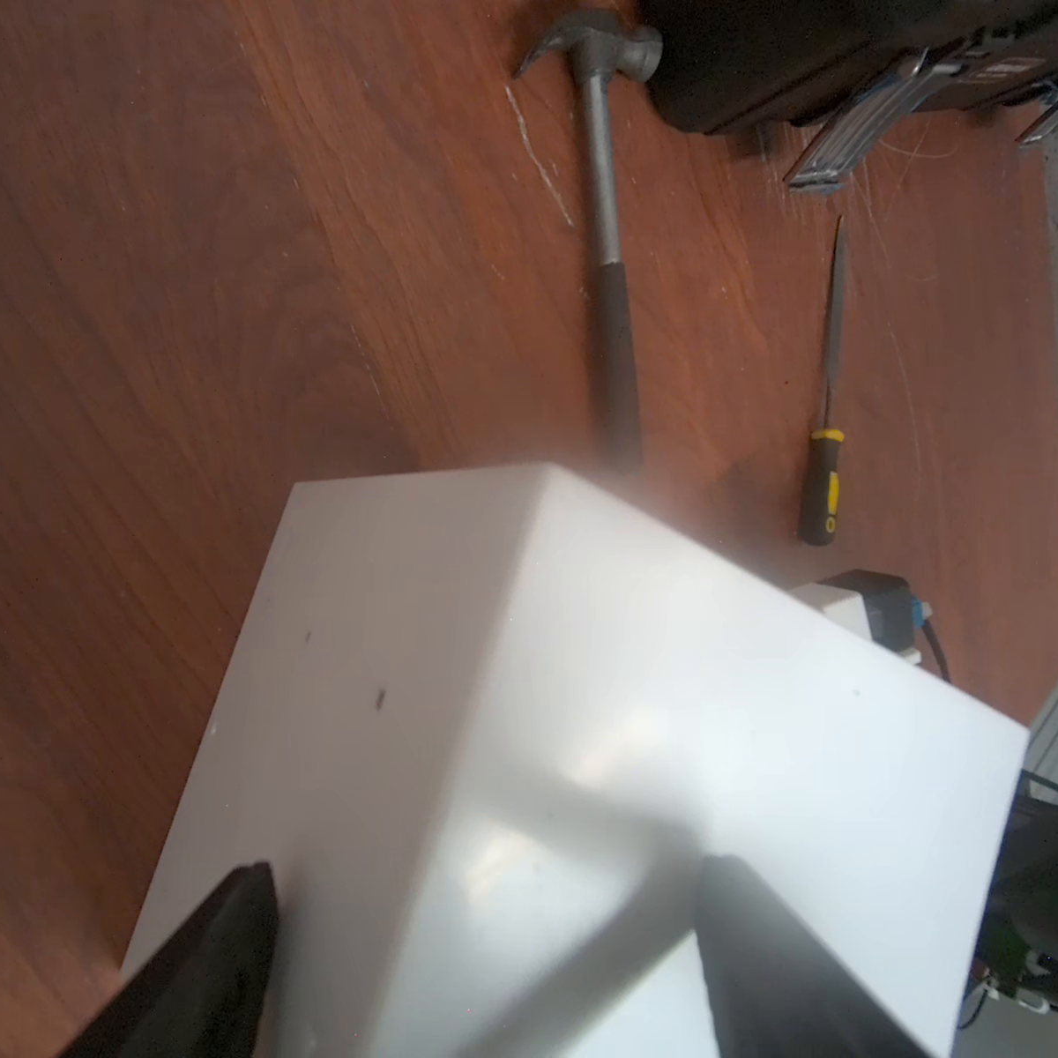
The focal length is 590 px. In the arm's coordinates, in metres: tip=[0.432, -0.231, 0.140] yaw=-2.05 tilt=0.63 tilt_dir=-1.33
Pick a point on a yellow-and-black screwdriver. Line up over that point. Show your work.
Yellow-and-black screwdriver: pixel (816, 526)
Going straight down, the gripper lands at: (492, 873)
Error right in the picture ≈ 0.276 m
Error up in the picture ≈ 0.039 m
Picture right, in the arm's axes = (cos(yaw), sin(yaw)) = (cos(-2.05), sin(-2.05)) = (-0.461, -0.887)
Picture up, in the arm's axes = (-sin(yaw), cos(yaw)) = (0.887, -0.461)
Move = error right · picture right + error up · picture up = 0.276 · (-0.461, -0.887) + 0.039 · (0.887, -0.461) = (-0.093, -0.263) m
New position = tip + move = (0.432, -0.231) + (-0.093, -0.263) = (0.339, -0.494) m
Length of the move = √((-0.093)² + (-0.263)²) = 0.279 m
Lined up before moving (within 0.02 m)? 0.279 ≥ 0.02, so no
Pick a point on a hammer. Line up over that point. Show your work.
Hammer: pixel (605, 53)
Going straight down, the gripper lands at: (492, 873)
Error right in the picture ≈ 0.112 m
Error up in the picture ≈ 0.216 m
Picture right, in the arm's axes = (cos(yaw), sin(yaw)) = (cos(-2.05), sin(-2.05)) = (-0.461, -0.887)
Picture up, in the arm's axes = (-sin(yaw), cos(yaw)) = (0.887, -0.461)
Move = error right · picture right + error up · picture up = 0.112 · (-0.461, -0.887) + 0.216 · (0.887, -0.461) = (0.140, -0.199) m
New position = tip + move = (0.432, -0.231) + (0.140, -0.199) = (0.572, -0.430) m
Length of the move = √(0.140² + (-0.199)²) = 0.243 m
Lined up before moving (within 0.02 m)? 0.243 ≥ 0.02, so no
